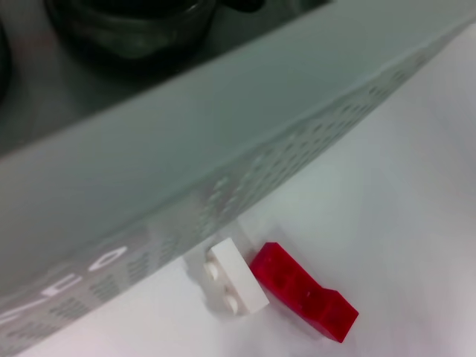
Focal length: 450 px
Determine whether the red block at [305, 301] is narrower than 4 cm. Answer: Yes.
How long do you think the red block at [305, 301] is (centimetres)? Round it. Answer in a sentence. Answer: I'd guess 5 cm.
